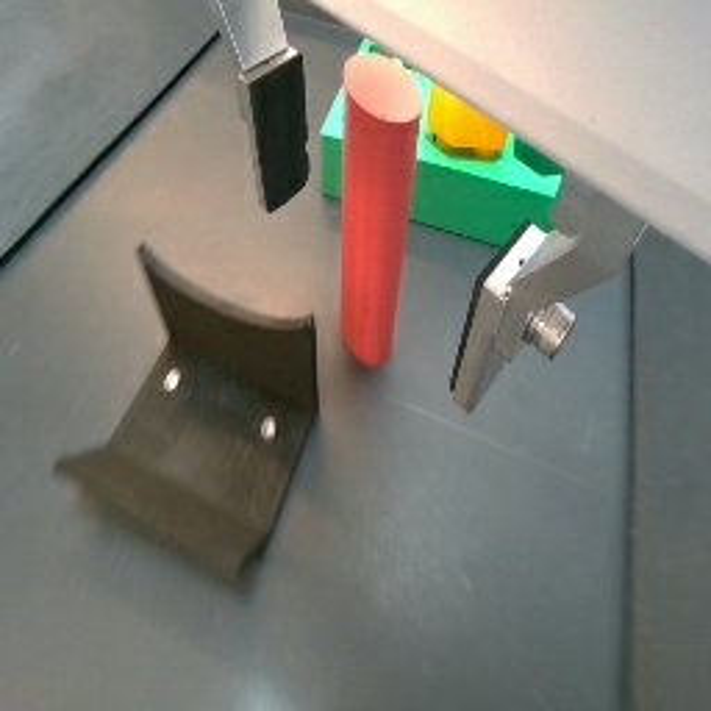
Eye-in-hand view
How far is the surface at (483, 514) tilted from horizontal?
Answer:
About 0°.
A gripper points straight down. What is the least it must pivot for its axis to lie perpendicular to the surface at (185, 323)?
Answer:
About 90°.
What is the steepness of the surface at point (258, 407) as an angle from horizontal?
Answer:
About 1°.
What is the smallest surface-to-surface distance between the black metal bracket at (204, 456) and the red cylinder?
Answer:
About 0.039 m.
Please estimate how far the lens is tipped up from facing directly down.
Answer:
About 36°.
